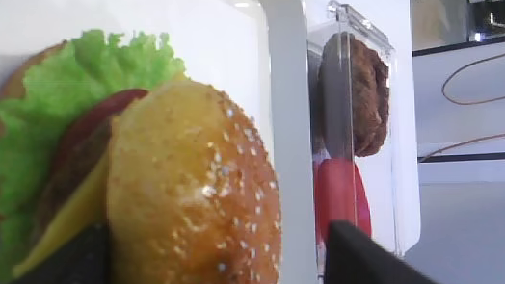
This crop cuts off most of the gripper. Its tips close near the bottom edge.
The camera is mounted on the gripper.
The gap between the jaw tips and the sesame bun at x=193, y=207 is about 27 mm.
